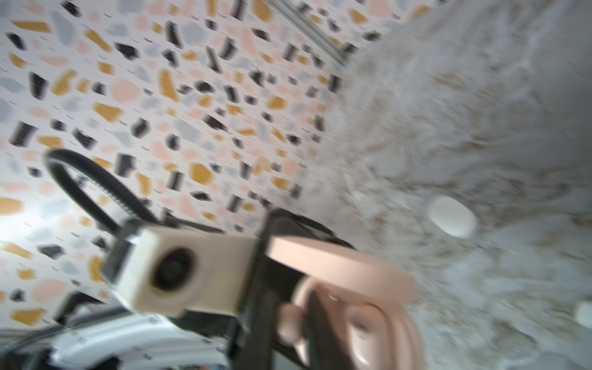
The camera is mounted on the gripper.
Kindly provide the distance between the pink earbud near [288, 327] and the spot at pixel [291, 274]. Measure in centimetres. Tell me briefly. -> Roughly 6.3 centimeters.
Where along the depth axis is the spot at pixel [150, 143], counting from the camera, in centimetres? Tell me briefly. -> Somewhere near 56.7 centimeters.
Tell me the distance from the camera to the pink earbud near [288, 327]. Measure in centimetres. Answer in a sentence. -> I'd estimate 8.1 centimeters.
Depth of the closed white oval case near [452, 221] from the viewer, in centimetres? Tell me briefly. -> About 28.0 centimeters from the camera.
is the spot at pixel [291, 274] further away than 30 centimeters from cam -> Nope
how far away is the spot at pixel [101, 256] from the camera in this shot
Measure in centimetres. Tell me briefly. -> Around 54.9 centimeters.
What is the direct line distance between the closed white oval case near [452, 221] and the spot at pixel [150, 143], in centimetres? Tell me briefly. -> About 68.7 centimeters.
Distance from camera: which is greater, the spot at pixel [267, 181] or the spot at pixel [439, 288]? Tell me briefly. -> The spot at pixel [267, 181], I'd say.
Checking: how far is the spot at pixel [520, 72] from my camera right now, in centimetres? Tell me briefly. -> Approximately 29.1 centimeters.
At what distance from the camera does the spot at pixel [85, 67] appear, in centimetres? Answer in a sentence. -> That's 49.5 centimeters.
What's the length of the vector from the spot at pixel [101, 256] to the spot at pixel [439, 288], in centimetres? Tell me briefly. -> Best guess: 76.1 centimeters.
